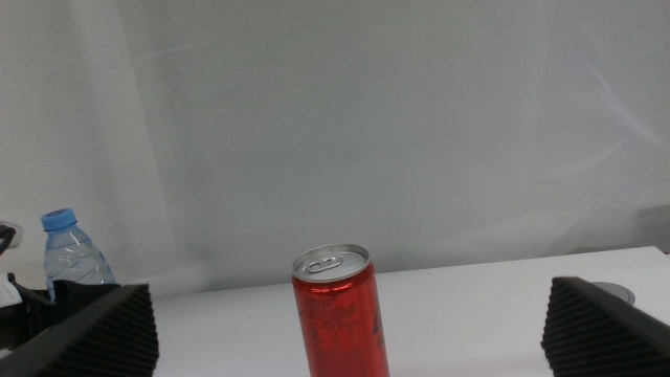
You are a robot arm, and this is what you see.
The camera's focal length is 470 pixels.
How far forward must the end effector still travel before its fingertips come level with the can at (333, 268)? Report lengths in centimeters. Digits only.

16.9

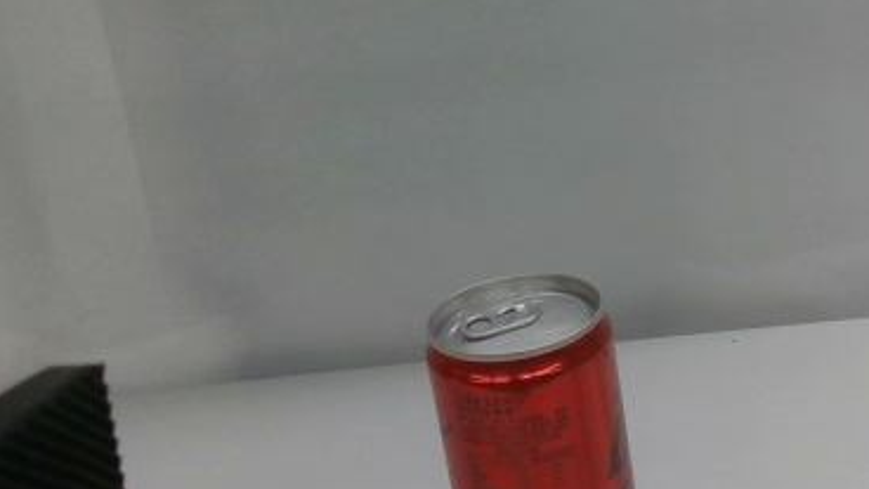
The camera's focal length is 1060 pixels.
How far forward must the end effector still travel before its fingertips come level with the can at (520, 329)? Report lengths in centimeters. Digits only.

16.9

